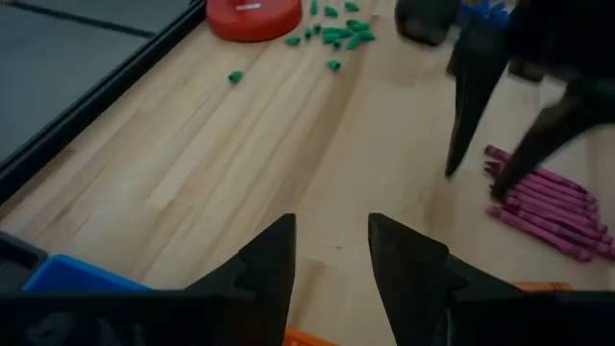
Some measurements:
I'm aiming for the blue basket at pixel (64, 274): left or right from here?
left
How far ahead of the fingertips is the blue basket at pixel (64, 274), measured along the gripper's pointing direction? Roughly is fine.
around 8 centimeters
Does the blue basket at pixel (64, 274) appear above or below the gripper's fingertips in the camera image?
below
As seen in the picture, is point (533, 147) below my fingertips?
no
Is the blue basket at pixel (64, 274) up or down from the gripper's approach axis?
down
